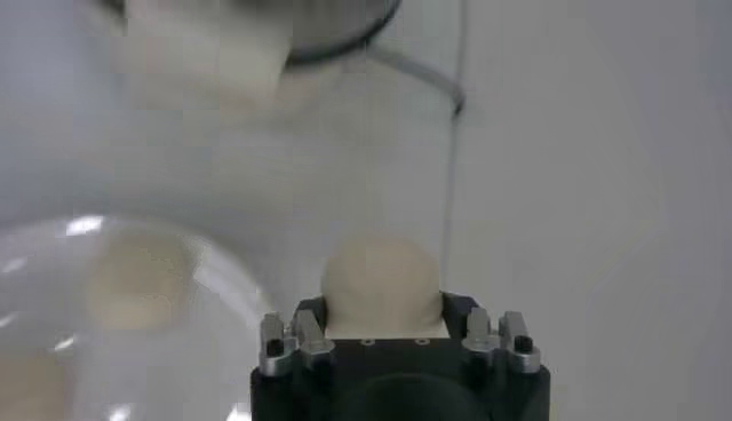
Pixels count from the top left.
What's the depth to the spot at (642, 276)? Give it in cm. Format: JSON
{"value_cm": 67.9}
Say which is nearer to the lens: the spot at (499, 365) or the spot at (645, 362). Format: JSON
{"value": "spot at (499, 365)"}
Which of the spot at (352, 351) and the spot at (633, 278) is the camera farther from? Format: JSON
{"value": "spot at (633, 278)"}
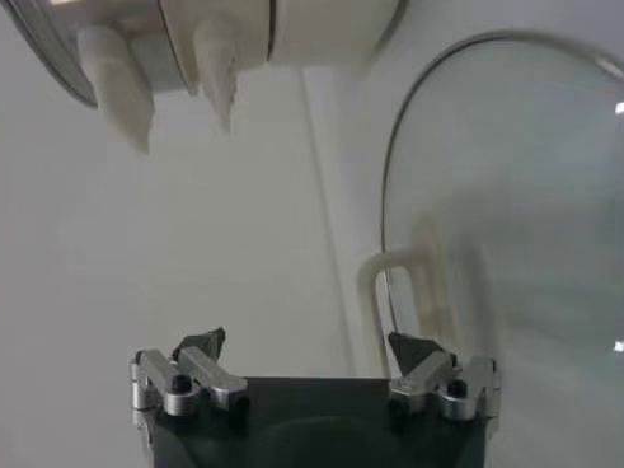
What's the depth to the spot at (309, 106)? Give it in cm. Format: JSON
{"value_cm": 58.5}
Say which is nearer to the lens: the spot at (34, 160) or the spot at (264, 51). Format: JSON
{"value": "spot at (264, 51)"}
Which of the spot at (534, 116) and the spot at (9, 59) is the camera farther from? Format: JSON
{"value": "spot at (9, 59)"}
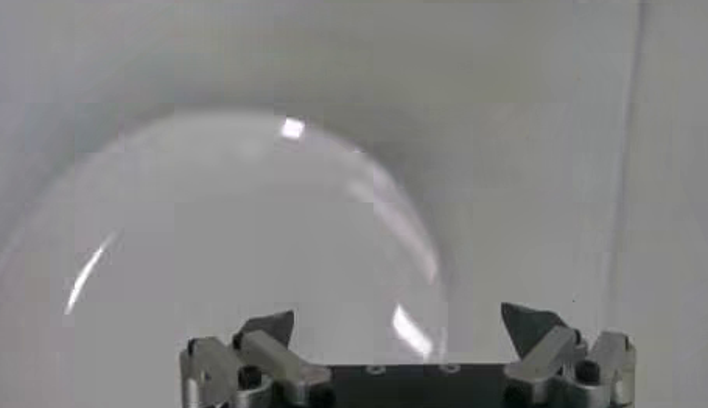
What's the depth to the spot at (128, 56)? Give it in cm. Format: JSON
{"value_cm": 35.3}
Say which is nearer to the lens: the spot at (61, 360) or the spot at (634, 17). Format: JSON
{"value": "spot at (61, 360)"}
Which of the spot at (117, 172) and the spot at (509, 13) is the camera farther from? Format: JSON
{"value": "spot at (509, 13)"}
